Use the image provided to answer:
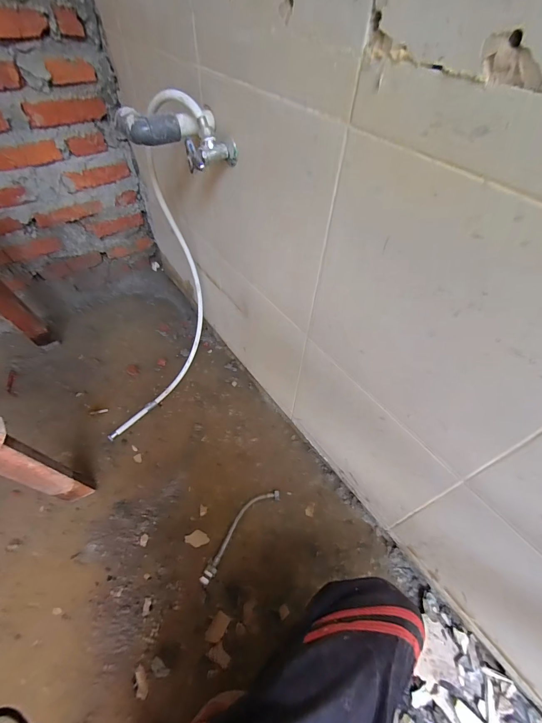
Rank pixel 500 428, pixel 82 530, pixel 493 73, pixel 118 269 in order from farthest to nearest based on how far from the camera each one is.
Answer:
pixel 118 269, pixel 82 530, pixel 500 428, pixel 493 73

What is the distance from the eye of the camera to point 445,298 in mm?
338

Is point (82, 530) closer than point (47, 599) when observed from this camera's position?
No

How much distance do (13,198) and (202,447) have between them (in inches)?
32.68

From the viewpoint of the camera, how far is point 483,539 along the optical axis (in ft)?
1.499

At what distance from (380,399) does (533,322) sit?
0.251 meters

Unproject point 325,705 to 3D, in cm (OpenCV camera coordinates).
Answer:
(6.5, 40.9, 37.5)

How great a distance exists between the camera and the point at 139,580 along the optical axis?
0.646 metres

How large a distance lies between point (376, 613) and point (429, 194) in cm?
54.6

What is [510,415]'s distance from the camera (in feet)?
1.115

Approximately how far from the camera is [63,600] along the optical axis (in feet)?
2.035

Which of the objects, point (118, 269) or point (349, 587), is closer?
point (349, 587)

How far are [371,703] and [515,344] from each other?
1.514 feet

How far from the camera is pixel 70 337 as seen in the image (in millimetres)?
1032

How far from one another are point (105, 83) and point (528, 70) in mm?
997

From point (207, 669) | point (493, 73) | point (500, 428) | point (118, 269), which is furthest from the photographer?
point (118, 269)

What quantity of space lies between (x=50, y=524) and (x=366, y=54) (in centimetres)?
95.9

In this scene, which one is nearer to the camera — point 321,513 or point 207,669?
point 207,669

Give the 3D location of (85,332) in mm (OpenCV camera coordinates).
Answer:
(-623, -96, 1059)

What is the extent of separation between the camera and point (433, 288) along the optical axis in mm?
346

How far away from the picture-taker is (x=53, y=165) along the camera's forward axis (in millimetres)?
858

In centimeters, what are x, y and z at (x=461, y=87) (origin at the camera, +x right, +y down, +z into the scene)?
(14.9, -21.6, 24.8)

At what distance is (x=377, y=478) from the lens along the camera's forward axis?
61.6 centimetres
